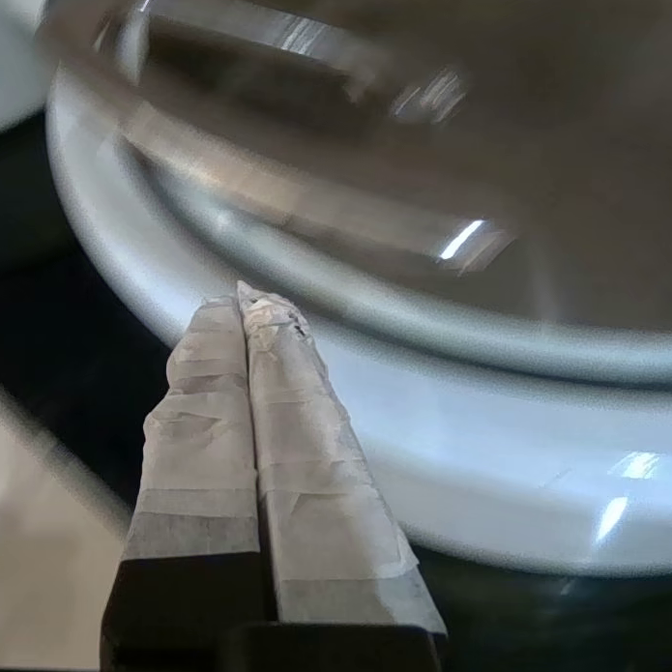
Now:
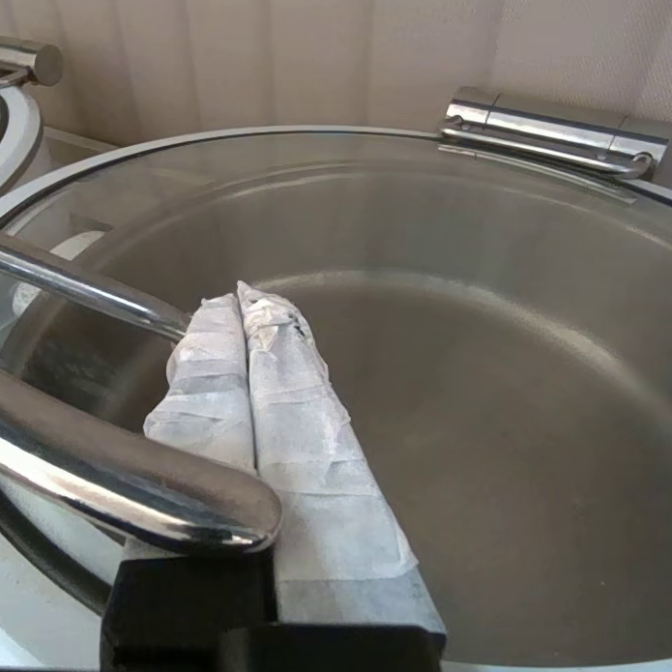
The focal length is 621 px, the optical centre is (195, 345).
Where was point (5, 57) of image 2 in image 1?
out of view
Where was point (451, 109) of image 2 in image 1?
out of view
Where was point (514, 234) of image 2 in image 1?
out of view
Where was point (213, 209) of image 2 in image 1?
out of view
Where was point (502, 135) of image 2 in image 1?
out of view
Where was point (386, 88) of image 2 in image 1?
out of view
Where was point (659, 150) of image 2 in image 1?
out of view
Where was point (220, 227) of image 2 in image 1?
out of view
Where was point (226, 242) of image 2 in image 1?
out of view
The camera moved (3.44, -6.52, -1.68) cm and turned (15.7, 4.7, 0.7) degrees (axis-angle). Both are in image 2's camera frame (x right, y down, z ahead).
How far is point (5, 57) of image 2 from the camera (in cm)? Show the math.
Match in image 1: out of view, so can't triangulate
Estimated depth: about 54.1 cm
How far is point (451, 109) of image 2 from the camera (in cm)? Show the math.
Match in image 1: out of view, so can't triangulate
Estimated depth: about 33.6 cm
